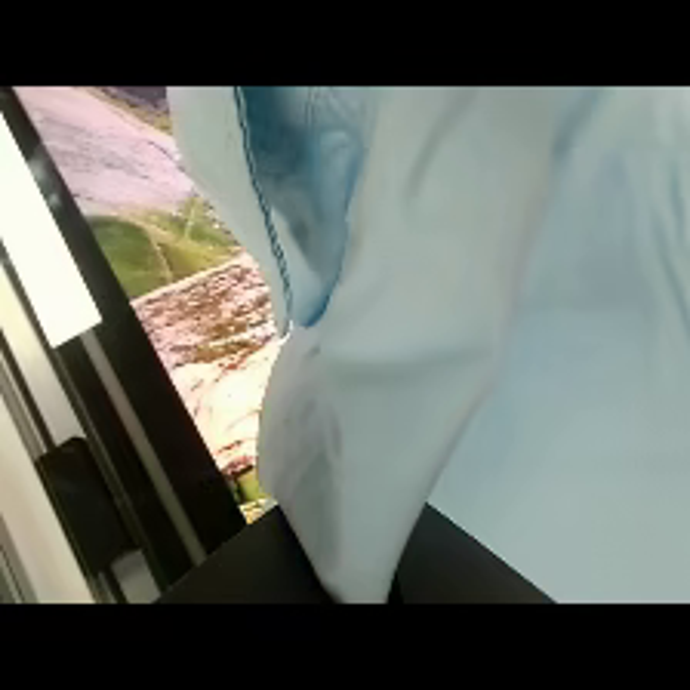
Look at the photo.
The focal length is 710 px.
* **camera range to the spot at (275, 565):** 11.8 cm
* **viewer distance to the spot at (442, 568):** 11.7 cm
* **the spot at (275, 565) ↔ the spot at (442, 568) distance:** 2.8 cm
